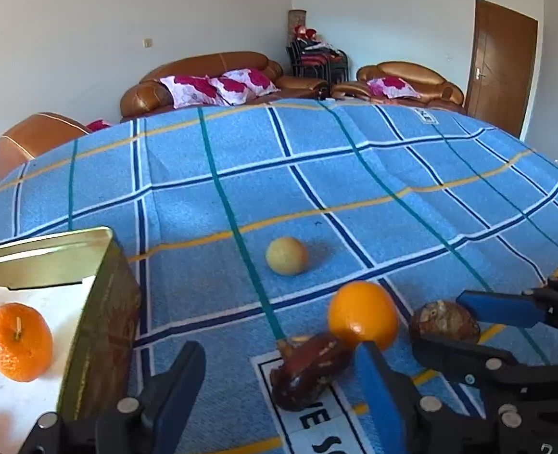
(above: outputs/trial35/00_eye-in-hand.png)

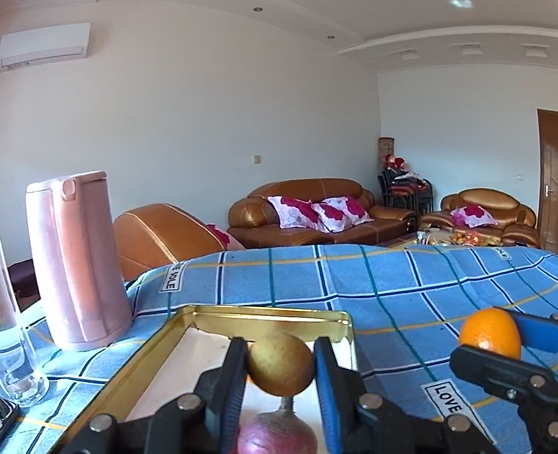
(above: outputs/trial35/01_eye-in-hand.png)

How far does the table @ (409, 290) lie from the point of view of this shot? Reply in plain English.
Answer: The table @ (409, 290) sits about 41.5 cm away.
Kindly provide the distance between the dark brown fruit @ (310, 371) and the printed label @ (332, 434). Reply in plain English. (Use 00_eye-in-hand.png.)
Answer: Somewhere around 3.7 cm.
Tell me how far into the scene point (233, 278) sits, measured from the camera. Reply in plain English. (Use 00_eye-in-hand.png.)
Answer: The depth is 19.1 cm.
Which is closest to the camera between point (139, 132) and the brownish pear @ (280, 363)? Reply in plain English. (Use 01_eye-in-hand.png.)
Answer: Looks like the brownish pear @ (280, 363).
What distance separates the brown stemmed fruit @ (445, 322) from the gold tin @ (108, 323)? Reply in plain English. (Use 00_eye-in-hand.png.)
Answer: Straight line: 17.2 cm.
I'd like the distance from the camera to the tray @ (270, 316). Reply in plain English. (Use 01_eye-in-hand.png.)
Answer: Estimated at 31.6 cm.
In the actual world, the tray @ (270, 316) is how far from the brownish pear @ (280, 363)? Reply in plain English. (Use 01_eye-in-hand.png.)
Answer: roughly 22.6 cm
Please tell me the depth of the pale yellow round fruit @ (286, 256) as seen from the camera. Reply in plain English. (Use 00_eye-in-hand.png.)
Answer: About 18.6 cm.
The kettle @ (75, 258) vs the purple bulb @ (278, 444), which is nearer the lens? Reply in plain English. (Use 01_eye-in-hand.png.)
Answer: The purple bulb is nearer.
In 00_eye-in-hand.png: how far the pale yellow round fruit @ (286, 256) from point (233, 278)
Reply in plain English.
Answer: It comes to 3.9 cm.
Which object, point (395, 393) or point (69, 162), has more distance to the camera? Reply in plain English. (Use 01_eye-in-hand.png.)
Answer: That's point (69, 162).
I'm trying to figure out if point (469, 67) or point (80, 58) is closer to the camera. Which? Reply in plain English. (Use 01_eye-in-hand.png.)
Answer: That's point (80, 58).
